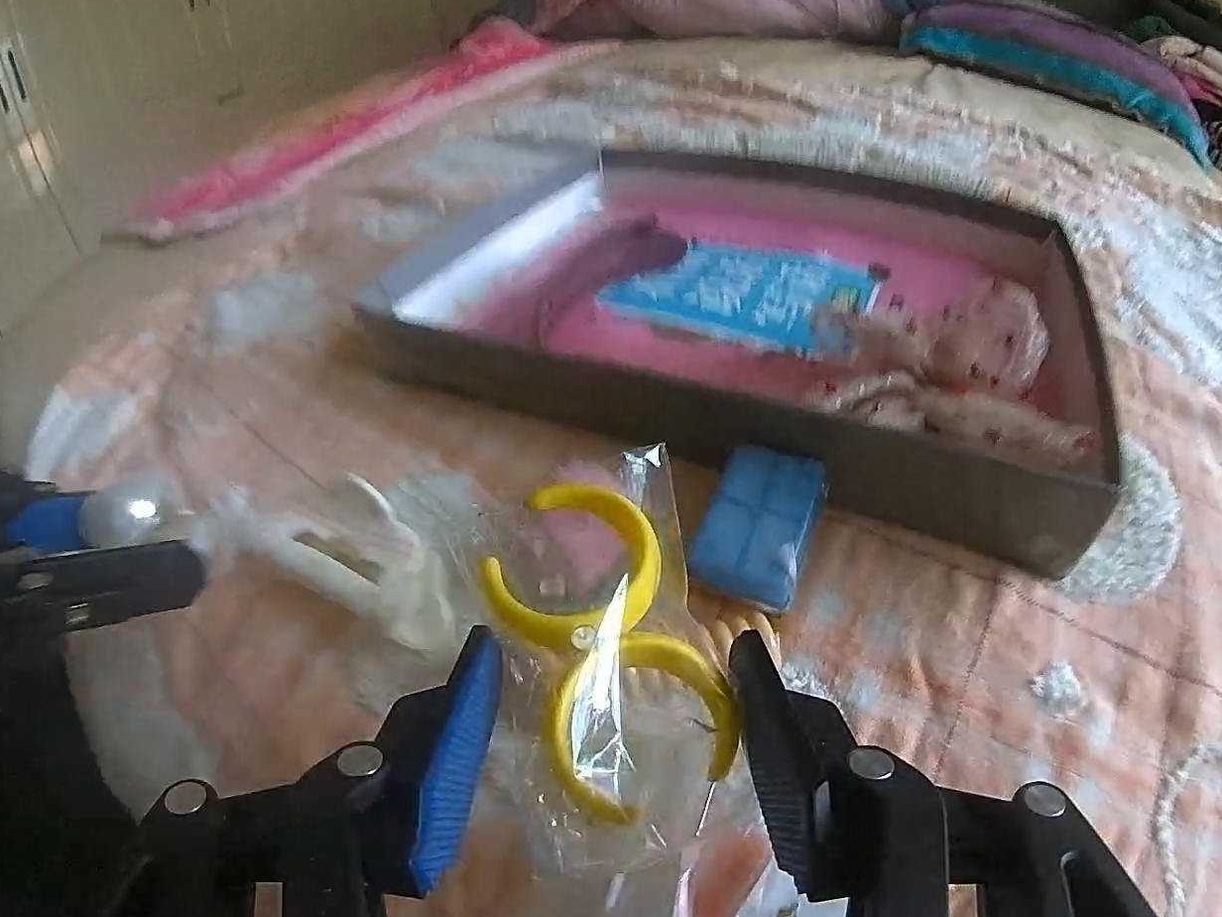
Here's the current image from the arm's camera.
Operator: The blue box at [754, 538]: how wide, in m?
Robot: 0.03 meters
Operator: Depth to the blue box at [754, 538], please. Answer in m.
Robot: 0.16 meters
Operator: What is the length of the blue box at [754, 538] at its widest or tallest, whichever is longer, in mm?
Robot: 45 millimeters
